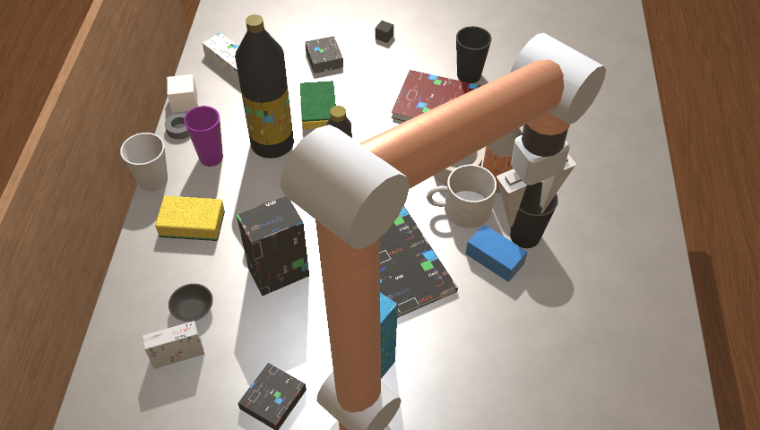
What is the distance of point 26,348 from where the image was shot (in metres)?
1.445

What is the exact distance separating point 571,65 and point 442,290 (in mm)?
579

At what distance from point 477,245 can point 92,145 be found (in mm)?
833

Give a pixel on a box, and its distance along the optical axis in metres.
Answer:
(274, 245), 1.320 metres

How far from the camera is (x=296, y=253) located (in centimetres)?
136.9

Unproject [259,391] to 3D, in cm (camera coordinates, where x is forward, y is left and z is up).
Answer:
(128.0, 19.2, -28.0)

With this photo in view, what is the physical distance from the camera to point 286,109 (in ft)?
5.039

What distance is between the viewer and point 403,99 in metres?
1.688

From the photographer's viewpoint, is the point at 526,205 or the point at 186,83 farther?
the point at 186,83

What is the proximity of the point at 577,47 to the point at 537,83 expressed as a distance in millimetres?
993

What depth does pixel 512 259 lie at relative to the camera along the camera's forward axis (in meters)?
1.417

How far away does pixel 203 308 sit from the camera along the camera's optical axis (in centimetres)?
139.4

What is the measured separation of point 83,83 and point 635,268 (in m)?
1.126

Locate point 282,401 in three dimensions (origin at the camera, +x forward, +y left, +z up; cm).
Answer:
(126.9, 15.3, -29.5)

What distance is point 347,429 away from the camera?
1.116 m

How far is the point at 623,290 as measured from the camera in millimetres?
1427

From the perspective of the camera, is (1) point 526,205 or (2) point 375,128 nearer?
(1) point 526,205

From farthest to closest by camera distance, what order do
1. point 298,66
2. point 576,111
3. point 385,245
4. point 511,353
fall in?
point 298,66 > point 385,245 > point 511,353 > point 576,111
